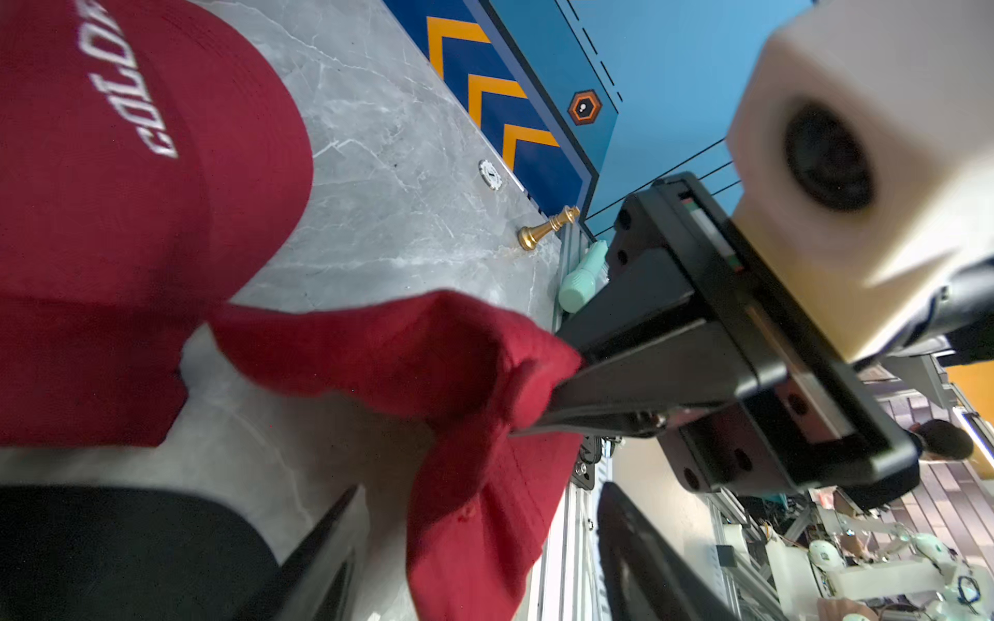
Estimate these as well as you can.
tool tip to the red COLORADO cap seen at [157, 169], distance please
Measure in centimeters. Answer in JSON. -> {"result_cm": 16.4}
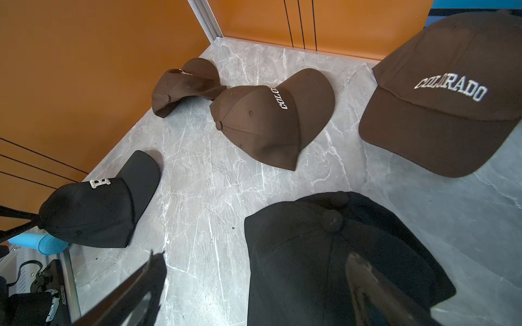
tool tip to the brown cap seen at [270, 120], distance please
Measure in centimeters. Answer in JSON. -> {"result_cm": 23.3}
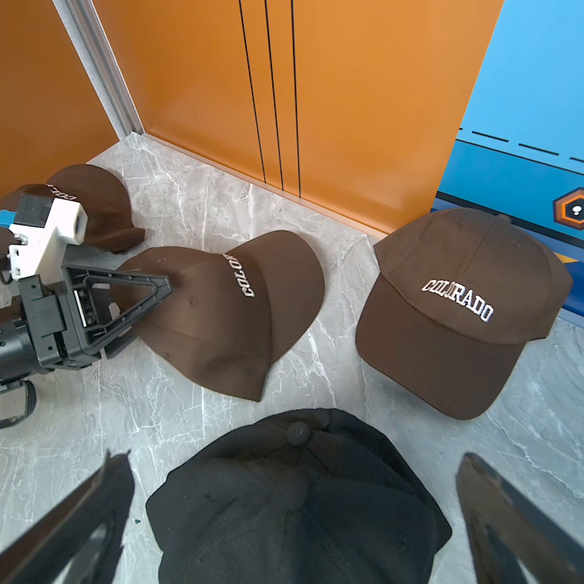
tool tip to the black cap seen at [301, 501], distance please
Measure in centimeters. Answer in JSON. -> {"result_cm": 7.0}
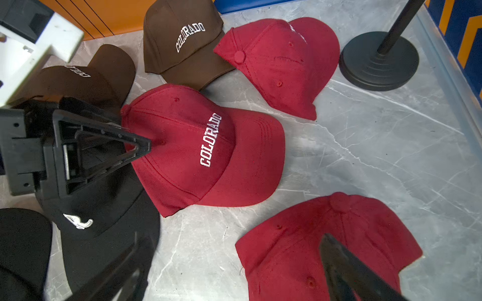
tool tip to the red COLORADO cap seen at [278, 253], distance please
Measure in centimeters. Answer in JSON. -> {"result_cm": 9.8}
